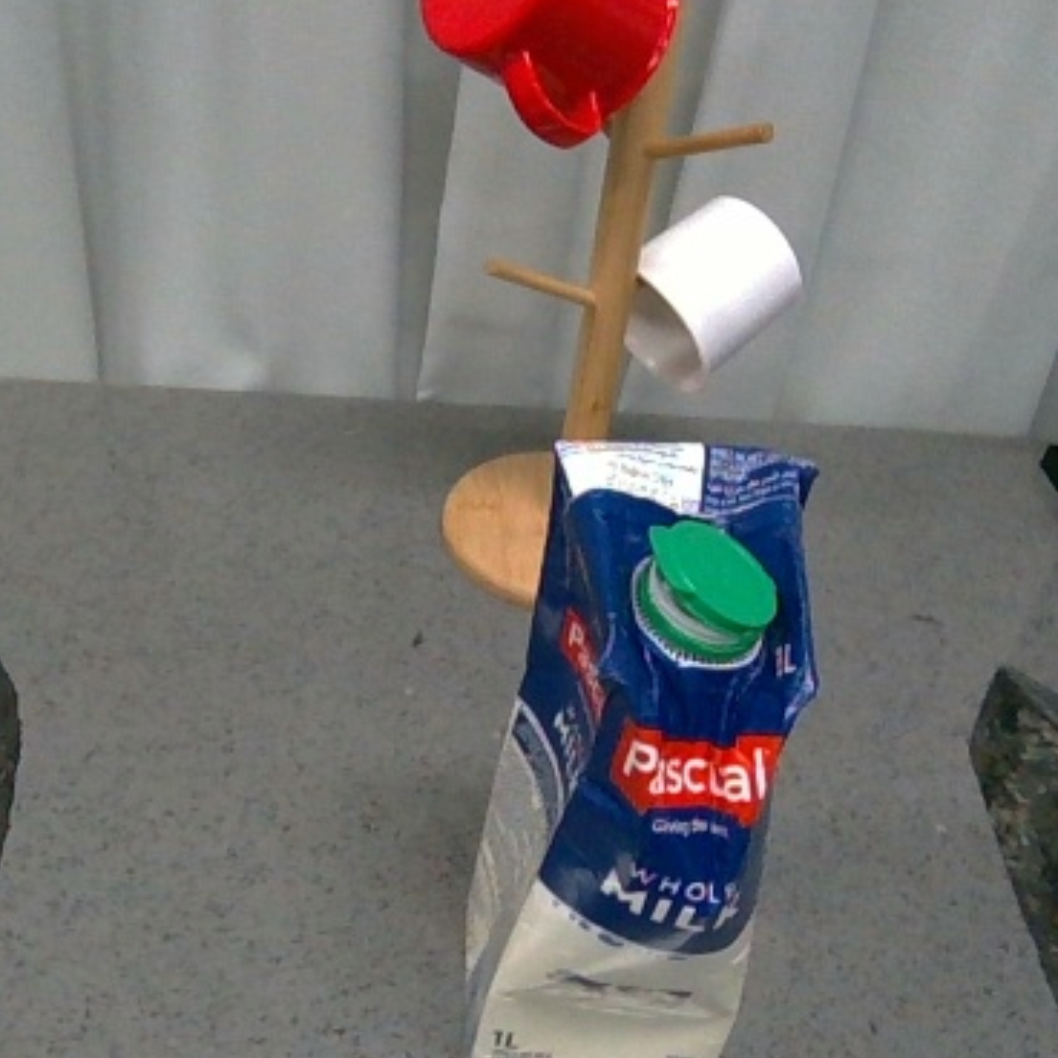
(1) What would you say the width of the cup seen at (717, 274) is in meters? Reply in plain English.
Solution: From the image, the width of the cup seen at (717, 274) is estimated at 0.086 metres.
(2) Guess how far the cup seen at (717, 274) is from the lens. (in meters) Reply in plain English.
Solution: The range from the camera to the cup seen at (717, 274) is 0.511 metres.
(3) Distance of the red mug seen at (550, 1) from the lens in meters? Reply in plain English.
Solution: The camera is separated from the red mug seen at (550, 1) by 0.390 metres.
